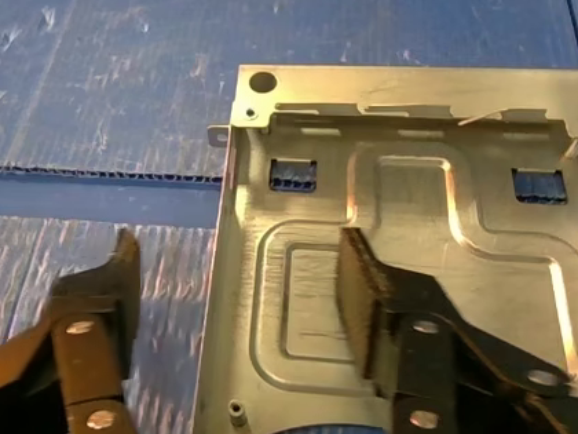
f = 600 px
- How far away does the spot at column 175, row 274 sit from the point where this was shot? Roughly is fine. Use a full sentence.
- Relative to the camera, the spot at column 175, row 274 sits at a depth of 177 mm.
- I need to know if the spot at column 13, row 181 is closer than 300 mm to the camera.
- yep
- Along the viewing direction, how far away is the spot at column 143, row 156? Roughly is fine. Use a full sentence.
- From the viewpoint of this photo, the spot at column 143, row 156 is 202 mm away.
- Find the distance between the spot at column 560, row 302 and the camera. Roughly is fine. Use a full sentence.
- The range from the camera to the spot at column 560, row 302 is 168 mm.
